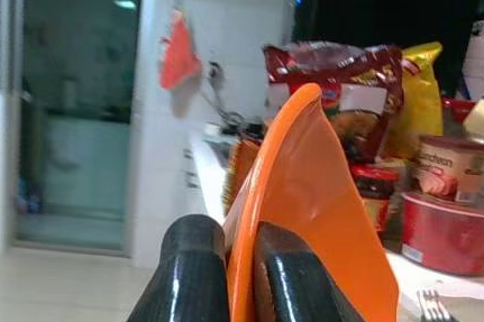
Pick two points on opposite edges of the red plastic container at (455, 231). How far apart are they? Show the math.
Real span ≈ 8.6 cm
Edges: (451, 272), (459, 205)
Span in pixels = √((459 - 451)² + (272 - 205)²) = 67 px
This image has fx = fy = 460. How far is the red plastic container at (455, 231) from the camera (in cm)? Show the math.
Distance from the camera = focal length × real span / span in pixels = 460 × 8.6 / 67 = 59.0 cm
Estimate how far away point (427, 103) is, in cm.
67.7
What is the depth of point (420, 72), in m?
0.673
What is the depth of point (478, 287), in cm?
54.0
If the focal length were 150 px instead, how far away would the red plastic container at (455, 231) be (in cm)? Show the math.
Distance from the camera = focal length × real span / span in pixels = 150 × 8.6 / 67 = 19.3 cm
